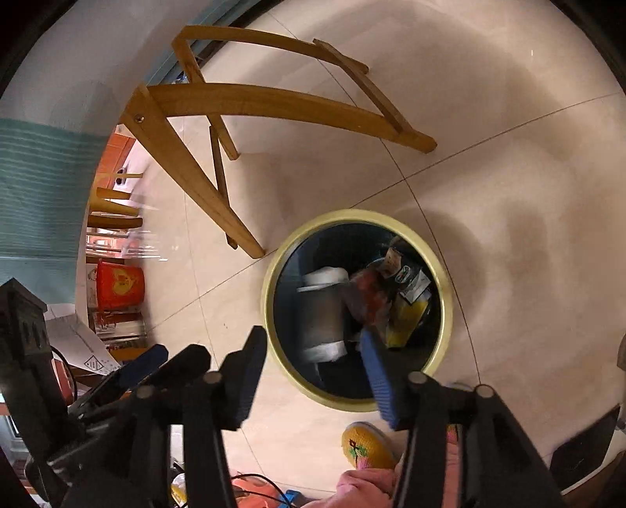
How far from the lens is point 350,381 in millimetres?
311

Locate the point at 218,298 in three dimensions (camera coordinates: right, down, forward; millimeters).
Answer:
(-315, 98, 749)

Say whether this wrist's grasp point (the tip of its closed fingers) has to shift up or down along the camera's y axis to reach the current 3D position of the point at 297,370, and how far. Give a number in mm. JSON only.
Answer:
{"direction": "down", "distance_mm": 99}

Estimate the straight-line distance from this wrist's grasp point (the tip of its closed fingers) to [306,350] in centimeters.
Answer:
22.9

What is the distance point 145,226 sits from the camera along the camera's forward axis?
1199mm

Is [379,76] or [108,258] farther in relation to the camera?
[108,258]

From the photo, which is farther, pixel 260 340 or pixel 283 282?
pixel 283 282

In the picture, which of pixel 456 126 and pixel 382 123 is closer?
pixel 382 123

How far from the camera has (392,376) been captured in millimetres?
78

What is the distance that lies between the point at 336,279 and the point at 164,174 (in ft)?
4.175

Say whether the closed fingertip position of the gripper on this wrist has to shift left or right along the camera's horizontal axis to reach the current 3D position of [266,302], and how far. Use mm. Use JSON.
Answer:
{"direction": "left", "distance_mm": 63}

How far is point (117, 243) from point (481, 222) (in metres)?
2.440

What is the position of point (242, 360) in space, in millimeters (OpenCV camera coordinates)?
(-30, 38, 93)

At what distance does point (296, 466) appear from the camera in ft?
1.926

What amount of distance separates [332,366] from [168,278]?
946 mm

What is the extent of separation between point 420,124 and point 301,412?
79.1 cm

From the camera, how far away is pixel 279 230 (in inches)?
24.37

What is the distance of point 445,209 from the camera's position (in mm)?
414

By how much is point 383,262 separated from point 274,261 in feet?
0.653

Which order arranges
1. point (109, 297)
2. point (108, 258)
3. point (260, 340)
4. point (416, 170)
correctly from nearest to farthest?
point (260, 340), point (416, 170), point (109, 297), point (108, 258)

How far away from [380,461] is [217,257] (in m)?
0.759

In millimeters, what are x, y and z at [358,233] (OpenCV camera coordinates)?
(68, -55, 362)

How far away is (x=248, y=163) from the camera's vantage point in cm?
69.3

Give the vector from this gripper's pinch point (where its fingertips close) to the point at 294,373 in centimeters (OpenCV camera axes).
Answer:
(-2.6, 10.0, 16.4)

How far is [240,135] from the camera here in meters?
0.729

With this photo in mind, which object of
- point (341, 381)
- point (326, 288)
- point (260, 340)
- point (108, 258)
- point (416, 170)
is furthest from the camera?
point (108, 258)

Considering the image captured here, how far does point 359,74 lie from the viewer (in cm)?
34.8
